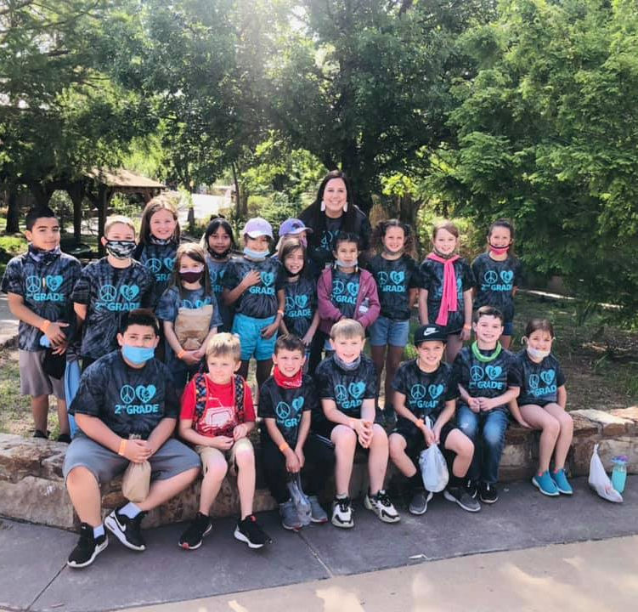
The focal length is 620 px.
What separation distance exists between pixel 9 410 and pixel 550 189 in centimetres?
543

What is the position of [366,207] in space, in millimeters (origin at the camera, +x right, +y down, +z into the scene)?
(849, -1750, 11008)

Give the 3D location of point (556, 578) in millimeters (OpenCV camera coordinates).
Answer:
(1125, 1288, 2920)

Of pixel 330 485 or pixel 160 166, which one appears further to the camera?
pixel 160 166

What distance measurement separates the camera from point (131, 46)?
8.97 meters

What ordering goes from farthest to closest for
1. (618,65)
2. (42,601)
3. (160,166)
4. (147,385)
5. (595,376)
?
(160,166)
(595,376)
(618,65)
(147,385)
(42,601)

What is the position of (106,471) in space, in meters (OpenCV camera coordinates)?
(-1.03, 0.80, 3.01)

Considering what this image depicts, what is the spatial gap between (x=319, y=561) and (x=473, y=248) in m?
9.44

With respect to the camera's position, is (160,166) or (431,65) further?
(160,166)

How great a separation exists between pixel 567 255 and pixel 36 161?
1292cm

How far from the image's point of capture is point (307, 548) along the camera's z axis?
3096 millimetres

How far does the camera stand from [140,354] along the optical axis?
317cm

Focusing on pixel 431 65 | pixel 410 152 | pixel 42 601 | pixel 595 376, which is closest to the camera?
pixel 42 601

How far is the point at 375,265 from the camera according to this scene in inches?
173

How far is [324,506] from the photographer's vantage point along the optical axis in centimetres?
361

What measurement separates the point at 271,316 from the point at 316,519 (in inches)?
52.5

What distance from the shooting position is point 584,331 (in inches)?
356

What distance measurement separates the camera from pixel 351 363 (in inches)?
140

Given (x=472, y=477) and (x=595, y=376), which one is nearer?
(x=472, y=477)

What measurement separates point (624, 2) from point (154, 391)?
18.0 feet

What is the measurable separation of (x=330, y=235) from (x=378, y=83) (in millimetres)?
4676

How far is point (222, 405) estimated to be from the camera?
10.8 ft

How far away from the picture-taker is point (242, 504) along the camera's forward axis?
3.10 metres
